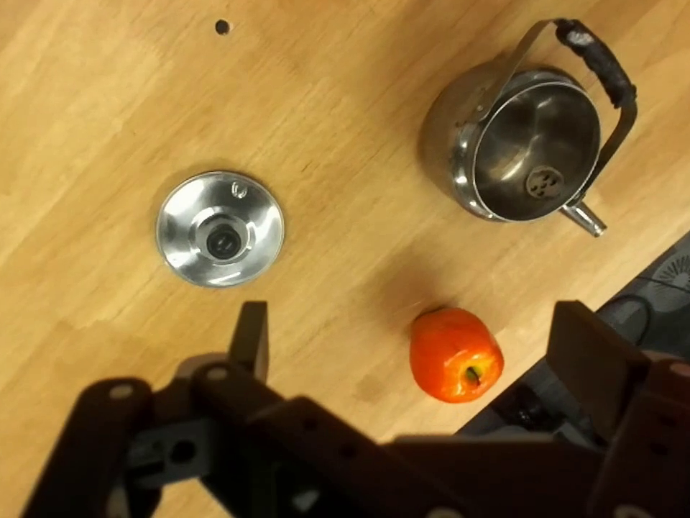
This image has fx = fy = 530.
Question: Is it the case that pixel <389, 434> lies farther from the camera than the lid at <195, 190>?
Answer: Yep.

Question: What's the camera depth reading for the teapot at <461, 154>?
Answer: Around 0.359 meters.

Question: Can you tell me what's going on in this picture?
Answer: A dark robotic gripper is over a light wooden table that holds an open metal teapot, a round silver lid and a shiny orange-red apple-like fruit.

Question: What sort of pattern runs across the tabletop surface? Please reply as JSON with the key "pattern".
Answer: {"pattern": "wood grain"}

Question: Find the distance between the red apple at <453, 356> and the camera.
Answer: Around 0.425 meters.

